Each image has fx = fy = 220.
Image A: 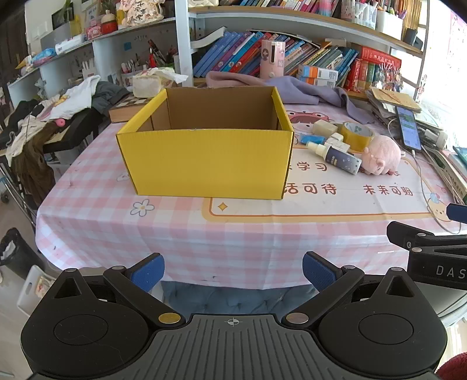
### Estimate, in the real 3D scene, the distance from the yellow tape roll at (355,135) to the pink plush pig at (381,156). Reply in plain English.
The segment joining the yellow tape roll at (355,135) and the pink plush pig at (381,156) has a length of 109 mm.

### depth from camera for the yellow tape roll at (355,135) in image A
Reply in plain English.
The depth of the yellow tape roll at (355,135) in image A is 432 mm.

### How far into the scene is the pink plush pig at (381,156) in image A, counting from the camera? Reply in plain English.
The distance from the camera to the pink plush pig at (381,156) in image A is 347 mm.

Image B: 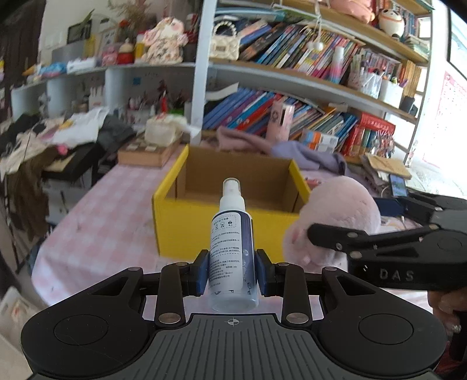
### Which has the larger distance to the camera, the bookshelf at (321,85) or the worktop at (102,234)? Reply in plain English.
Between the bookshelf at (321,85) and the worktop at (102,234), the more distant from the lens is the bookshelf.

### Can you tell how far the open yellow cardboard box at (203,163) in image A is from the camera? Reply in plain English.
Measured from the camera, the open yellow cardboard box at (203,163) in image A is 296 mm away.

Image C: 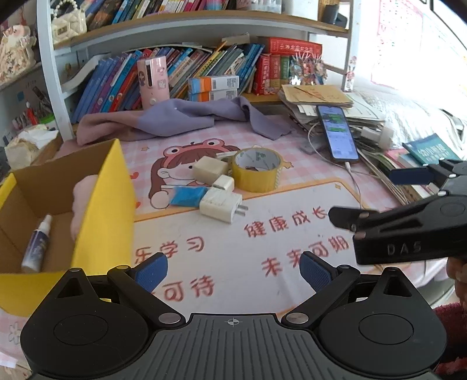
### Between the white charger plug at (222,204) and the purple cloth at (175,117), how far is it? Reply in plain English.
The estimated distance from the white charger plug at (222,204) to the purple cloth at (175,117) is 316 mm.

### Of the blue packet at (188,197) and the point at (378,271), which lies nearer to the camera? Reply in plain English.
Checking the blue packet at (188,197) against the point at (378,271), the one with less depth is the point at (378,271).

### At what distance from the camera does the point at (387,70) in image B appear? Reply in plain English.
The range from the camera to the point at (387,70) in image B is 653 mm.

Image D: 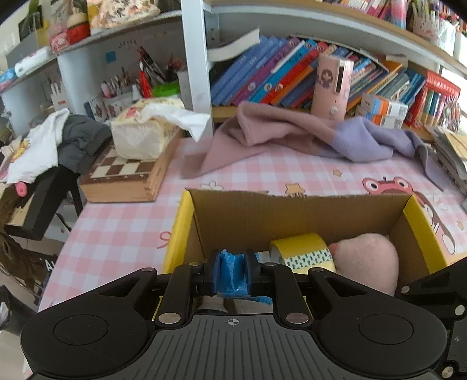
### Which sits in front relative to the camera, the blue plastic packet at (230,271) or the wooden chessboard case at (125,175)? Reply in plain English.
In the comparison between the blue plastic packet at (230,271) and the wooden chessboard case at (125,175), the closer to the camera is the blue plastic packet.

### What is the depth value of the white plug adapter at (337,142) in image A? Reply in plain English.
The white plug adapter at (337,142) in image A is at a depth of 426 mm.

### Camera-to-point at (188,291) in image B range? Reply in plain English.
From the lens, the point at (188,291) in image B is about 97 mm away.

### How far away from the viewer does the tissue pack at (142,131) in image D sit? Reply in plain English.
The range from the camera to the tissue pack at (142,131) in image D is 307 mm.

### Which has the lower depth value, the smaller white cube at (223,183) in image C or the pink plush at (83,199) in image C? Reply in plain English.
Of the smaller white cube at (223,183) in image C and the pink plush at (83,199) in image C, the lower depth value goes to the pink plush.

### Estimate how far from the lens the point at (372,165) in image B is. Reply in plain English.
Measured from the camera, the point at (372,165) in image B is 670 mm away.

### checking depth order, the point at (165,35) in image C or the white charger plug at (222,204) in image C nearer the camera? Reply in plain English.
Comparing how far the point at (165,35) in image C and the white charger plug at (222,204) in image C are from the camera, the nearer is the white charger plug at (222,204) in image C.

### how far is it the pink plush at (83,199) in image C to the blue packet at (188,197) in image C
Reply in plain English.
The distance of the pink plush at (83,199) in image C from the blue packet at (188,197) in image C is about 163 mm.

